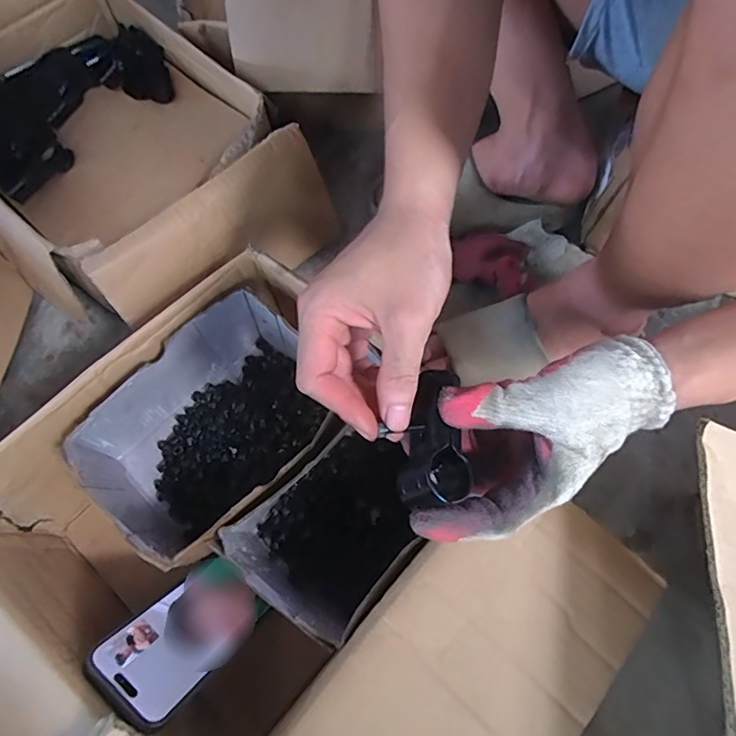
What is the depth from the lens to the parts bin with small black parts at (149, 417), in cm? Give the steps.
Edge pixels: (294, 329), (109, 516)
Real size across the view ≈ 24.1 cm
Size in the image = sqrt((294 - 109)^2 + (516 - 329)^2) = 263 px
Focal length ≈ 490 px
Depth = focal length * real size / size in the image = 490 * 24.1 / 263 = 44.9 cm
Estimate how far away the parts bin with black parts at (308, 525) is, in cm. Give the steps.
Edge pixels: (249, 586), (404, 454)
Real size across the view ≈ 17.6 cm
Size in the image = sqrt((404 - 249)^2 + (586 - 454)^2) = 204 px
Depth = focal length * real size / size in the image = 490 * 17.6 / 204 = 42.3 cm
